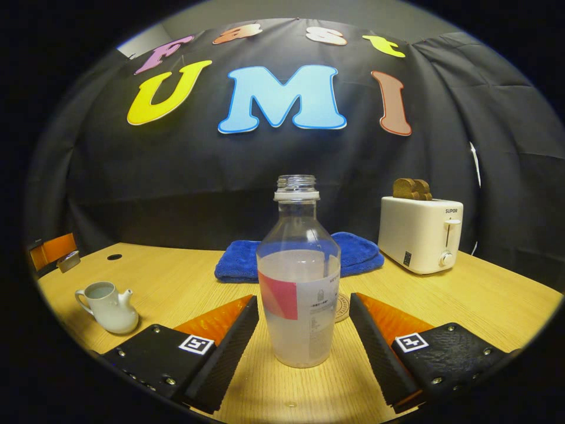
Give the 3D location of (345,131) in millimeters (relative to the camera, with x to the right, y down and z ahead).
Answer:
(177, -269, 472)

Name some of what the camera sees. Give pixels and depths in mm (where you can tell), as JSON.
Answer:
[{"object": "folded blue towel", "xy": [360, 250], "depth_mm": 369}, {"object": "small white teapot", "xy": [107, 306]}, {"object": "round coaster", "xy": [342, 307], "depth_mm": 225}, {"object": "wooden table", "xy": [484, 300]}, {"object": "lid", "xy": [69, 261]}, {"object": "white toaster", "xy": [422, 235], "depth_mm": 269}]

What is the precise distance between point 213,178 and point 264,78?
397mm

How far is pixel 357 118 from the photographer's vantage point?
469mm

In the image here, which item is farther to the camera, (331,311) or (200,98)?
(200,98)

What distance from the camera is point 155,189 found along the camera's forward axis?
1.551ft

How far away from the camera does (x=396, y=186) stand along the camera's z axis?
0.387 m

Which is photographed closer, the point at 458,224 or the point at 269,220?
the point at 458,224

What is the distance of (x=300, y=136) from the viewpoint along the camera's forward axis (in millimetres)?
468

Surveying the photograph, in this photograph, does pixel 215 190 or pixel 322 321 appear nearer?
pixel 322 321

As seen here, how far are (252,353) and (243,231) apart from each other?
0.383 meters

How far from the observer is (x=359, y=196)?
0.498 metres

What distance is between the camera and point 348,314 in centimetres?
20.8

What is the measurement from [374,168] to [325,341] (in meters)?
0.521

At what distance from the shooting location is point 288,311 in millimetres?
102

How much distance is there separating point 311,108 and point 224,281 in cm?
54.3

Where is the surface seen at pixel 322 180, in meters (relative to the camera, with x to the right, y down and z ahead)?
(0.106, -0.097, 0.487)

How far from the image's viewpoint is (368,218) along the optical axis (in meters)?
0.508
